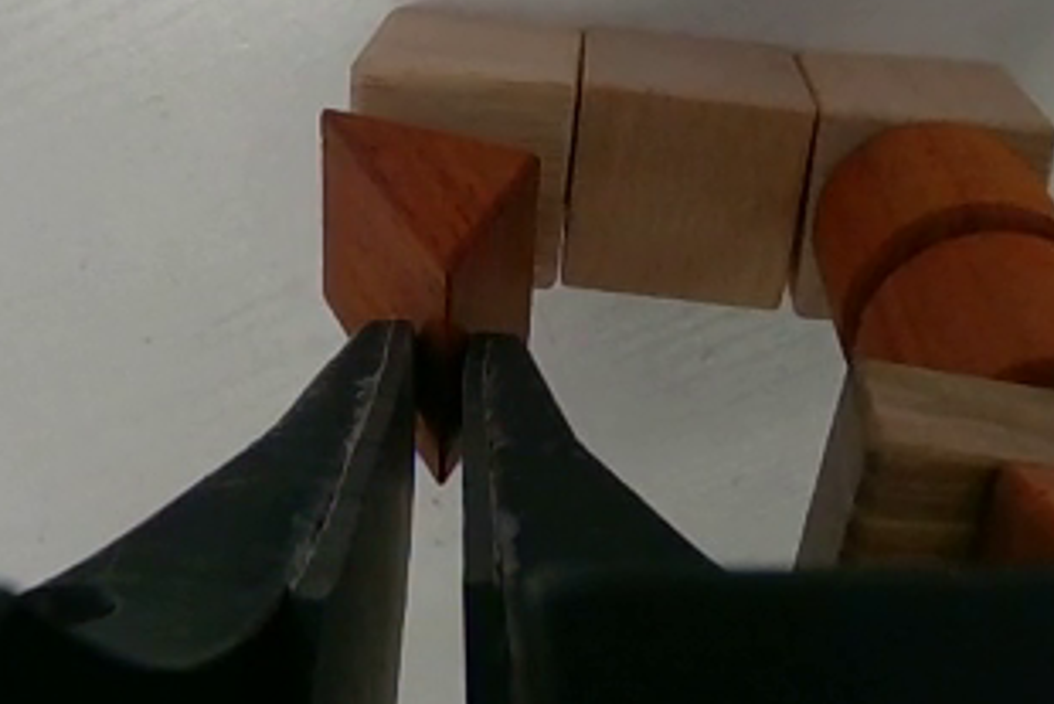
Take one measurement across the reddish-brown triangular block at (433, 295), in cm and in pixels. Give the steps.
True size ≈ 2.5 cm
Edges: (325, 290), (529, 301)
Size in the image = √((529 - 325)² + (301 - 290)²) = 204 px
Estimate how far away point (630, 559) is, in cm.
8.3
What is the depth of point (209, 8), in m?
0.20
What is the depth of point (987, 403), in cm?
10.8
